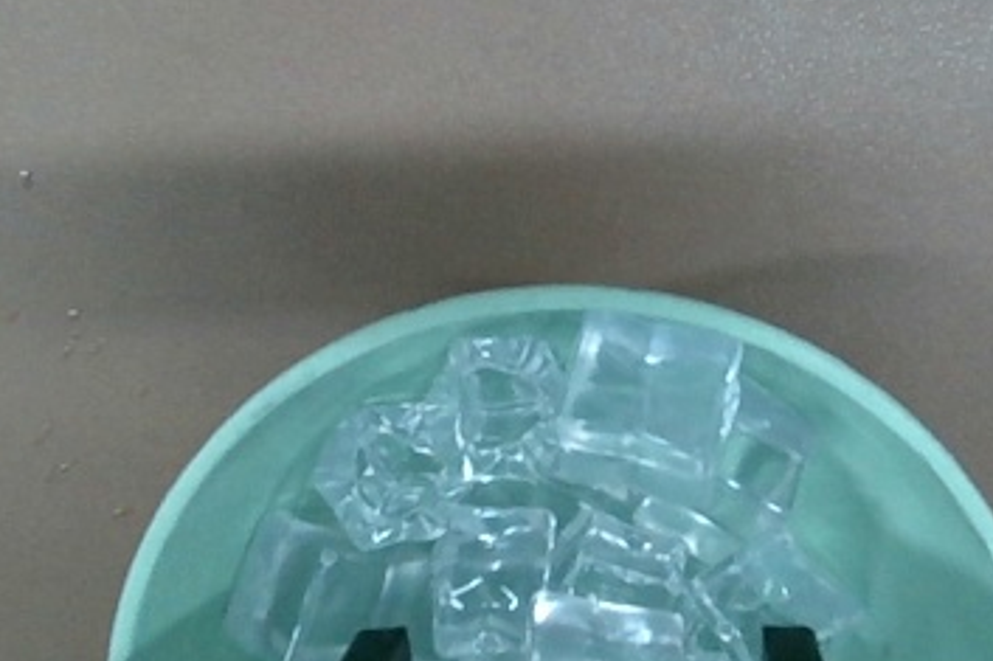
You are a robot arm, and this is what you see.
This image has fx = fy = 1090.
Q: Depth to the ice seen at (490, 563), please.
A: About 7.4 inches from the camera.
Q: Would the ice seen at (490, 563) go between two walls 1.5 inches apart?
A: yes
